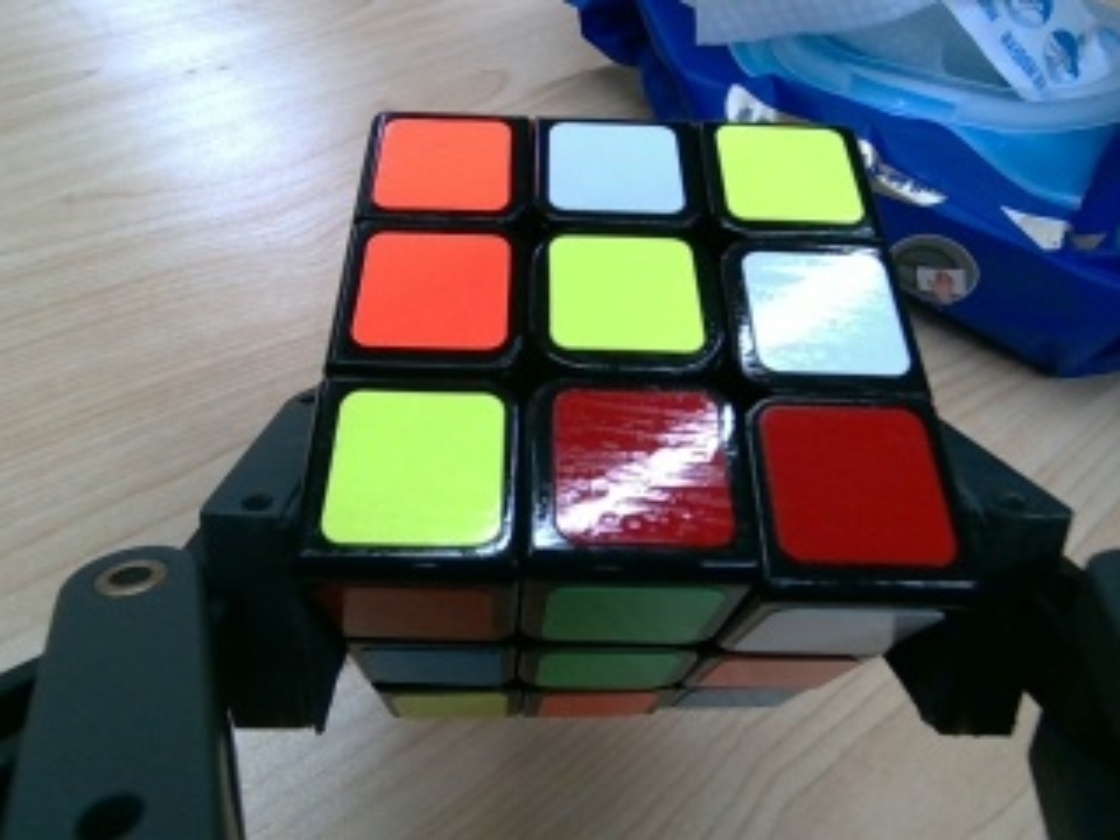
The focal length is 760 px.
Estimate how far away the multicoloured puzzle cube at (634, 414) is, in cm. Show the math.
True size ≈ 5.9 cm
Edges: (320, 414), (932, 414)
Size in the image = 932 − 320 = 612 px
Depth = focal length × true size ÷ size in the image = 760 × 5.9 ÷ 612 = 7.3 cm
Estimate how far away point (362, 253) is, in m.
0.08
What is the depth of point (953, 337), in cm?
20.1
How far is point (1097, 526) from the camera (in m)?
0.17
